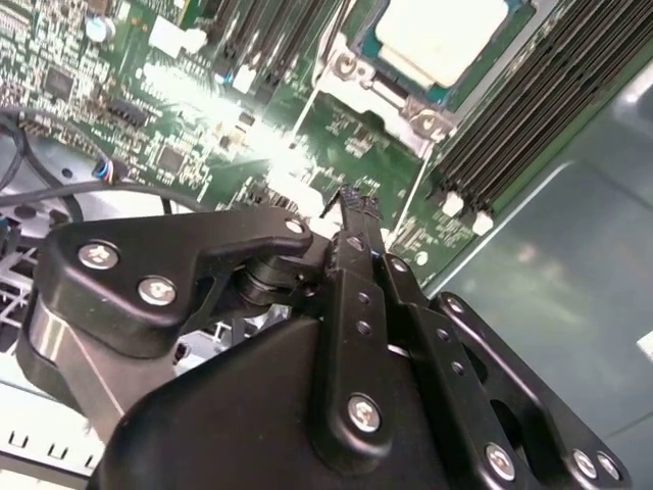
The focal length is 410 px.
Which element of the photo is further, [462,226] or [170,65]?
[462,226]

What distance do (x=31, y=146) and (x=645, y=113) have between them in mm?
296

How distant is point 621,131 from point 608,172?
2.1cm

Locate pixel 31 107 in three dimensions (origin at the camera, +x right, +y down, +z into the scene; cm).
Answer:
(-14.0, -6.5, 19.1)

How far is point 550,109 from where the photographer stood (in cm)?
18.9

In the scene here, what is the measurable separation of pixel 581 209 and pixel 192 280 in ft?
0.564

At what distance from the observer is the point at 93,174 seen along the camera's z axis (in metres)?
0.191

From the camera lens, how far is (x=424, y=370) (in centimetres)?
8.5

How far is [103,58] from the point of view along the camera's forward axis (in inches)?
7.08

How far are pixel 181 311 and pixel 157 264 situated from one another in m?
0.012

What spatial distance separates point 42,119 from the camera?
19.5 centimetres

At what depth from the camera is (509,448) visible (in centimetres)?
7.0

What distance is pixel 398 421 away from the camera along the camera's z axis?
0.073 meters

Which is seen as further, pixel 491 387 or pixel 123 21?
pixel 123 21

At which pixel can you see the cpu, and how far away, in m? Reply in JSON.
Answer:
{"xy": [441, 33], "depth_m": 0.166}

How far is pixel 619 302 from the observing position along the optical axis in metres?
0.189

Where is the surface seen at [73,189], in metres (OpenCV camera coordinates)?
(-0.124, -0.027, 0.198)
